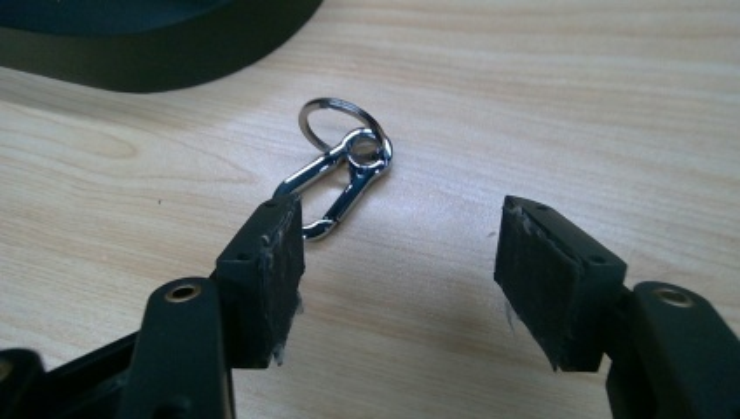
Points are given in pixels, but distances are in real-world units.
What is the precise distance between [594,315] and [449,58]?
11.7 cm

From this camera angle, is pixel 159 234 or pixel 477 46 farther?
pixel 477 46

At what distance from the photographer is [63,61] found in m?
0.142

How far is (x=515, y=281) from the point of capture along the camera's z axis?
0.285ft

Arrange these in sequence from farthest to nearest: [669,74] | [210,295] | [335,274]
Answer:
1. [669,74]
2. [335,274]
3. [210,295]

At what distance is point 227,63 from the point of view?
0.149 metres

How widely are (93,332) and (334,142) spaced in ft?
0.334

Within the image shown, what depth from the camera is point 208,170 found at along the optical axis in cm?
14.2

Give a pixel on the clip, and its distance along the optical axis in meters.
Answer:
(335, 178), 0.136 meters

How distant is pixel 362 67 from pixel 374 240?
0.073 m

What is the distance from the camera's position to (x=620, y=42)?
6.03 inches

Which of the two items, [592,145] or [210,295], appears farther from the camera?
[592,145]

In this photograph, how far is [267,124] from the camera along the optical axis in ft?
0.480

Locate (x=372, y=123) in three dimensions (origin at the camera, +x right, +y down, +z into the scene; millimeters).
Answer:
(1, -31, 135)

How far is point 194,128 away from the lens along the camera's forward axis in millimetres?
149

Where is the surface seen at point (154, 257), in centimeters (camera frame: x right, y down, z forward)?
(-7.4, 1.7, 12.9)

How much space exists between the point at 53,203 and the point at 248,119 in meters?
0.079

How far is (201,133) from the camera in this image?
0.148m
